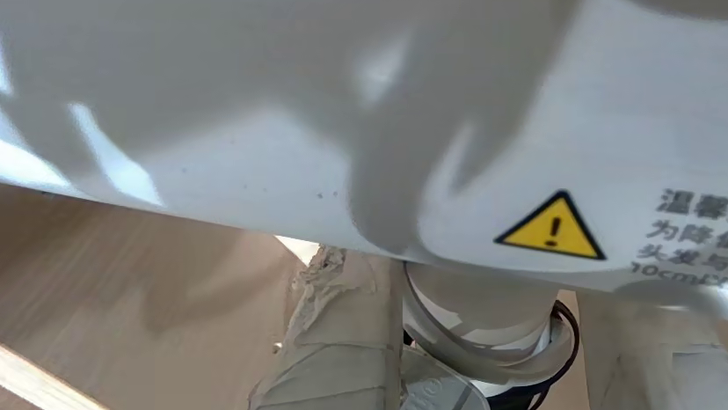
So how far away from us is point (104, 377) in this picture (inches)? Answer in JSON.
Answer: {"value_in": 7.3}
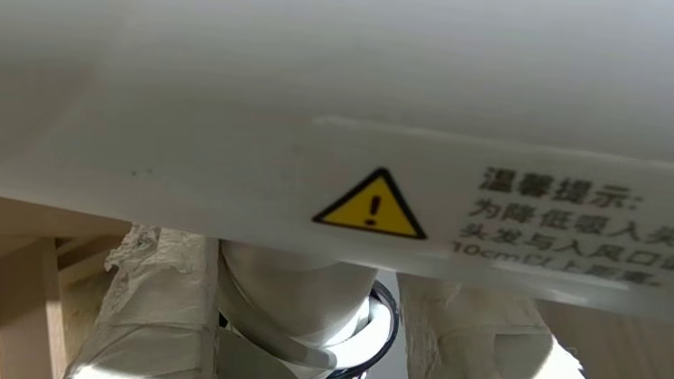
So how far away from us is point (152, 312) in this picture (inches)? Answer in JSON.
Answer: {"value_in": 3.5}
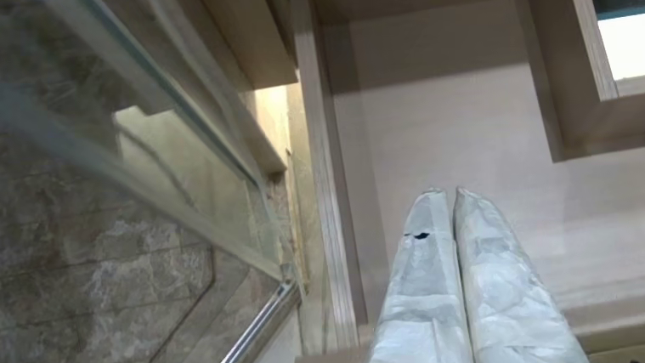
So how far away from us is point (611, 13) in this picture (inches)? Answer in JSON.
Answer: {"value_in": 25.1}
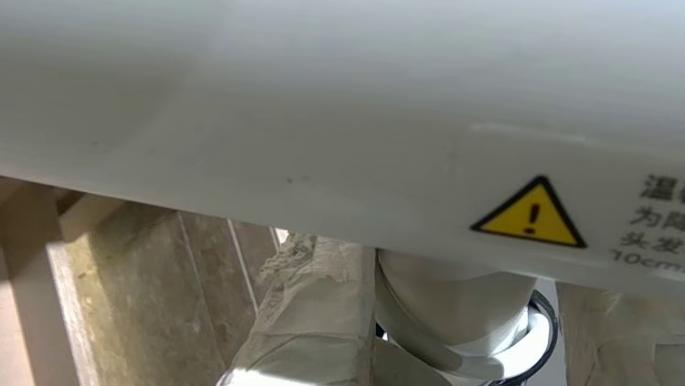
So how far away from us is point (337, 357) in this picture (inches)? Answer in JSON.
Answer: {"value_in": 3.5}
